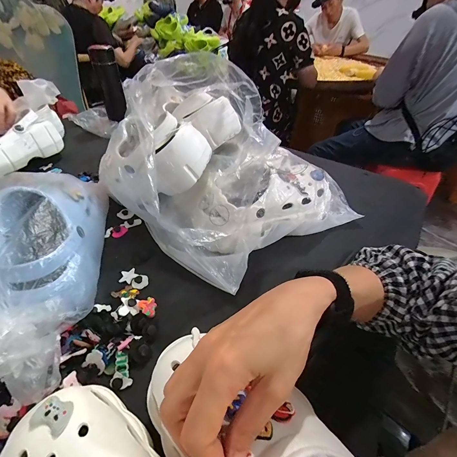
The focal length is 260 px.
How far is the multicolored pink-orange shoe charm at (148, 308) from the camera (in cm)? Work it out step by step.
Endpoints: (149, 296), (149, 317)
Actual span ≈ 2.8 cm
Apparent span = 317 − 296 = 21 px
Distance = focal length × actual span / apparent span = 260 × 2.8 / 21 = 34.7 cm
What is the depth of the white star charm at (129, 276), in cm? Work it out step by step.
Endpoints: (118, 282), (134, 268)
Actual span ≈ 3.2 cm
Apparent span = √((134 − 118)² + (282 − 268)²) = 21 px
Distance = focal length × actual span / apparent span = 260 × 3.2 / 21 = 39.6 cm
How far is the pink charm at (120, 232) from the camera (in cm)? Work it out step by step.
Endpoints: (111, 236), (127, 228)
Actual span ≈ 3.3 cm
Apparent span = √((127 − 111)² + (236 − 228)²) = 18 px
Distance = focal length × actual span / apparent span = 260 × 3.3 / 18 = 47.7 cm
